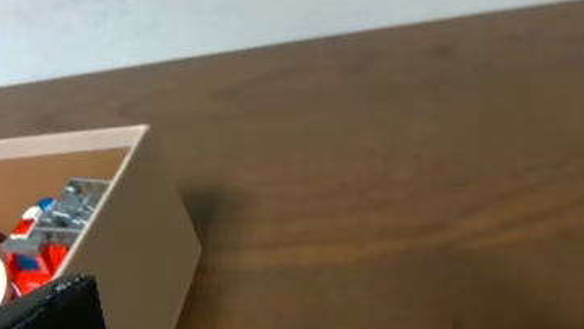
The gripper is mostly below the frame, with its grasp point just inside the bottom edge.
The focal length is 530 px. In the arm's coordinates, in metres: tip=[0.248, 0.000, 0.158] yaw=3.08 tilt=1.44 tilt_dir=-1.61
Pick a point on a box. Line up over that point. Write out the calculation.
Box: pixel (134, 276)
Going straight down, the gripper lands: below the image
Error right in the image: about -0.128 m
Error up in the image: about 0.121 m
Image right, in the arm's axes = (cos(yaw), sin(yaw)) = (cos(3.08), sin(3.08)) = (-0.998, 0.062)
Image up, in the arm's axes = (-sin(yaw), cos(yaw)) = (-0.062, -0.998)
Move = error right * image right + error up * image up = -0.128 * (-0.998, 0.062) + 0.121 * (-0.062, -0.998) = (0.120, -0.129) m
Goal = tip + move = (0.248, 0.000) + (0.120, -0.129) = (0.368, -0.129) m
Length of the move = sqrt(0.120^2 + (-0.129)^2) = 0.176 m
Lined up before moving (within 0.02 m)? 0.176 >= 0.02, so no
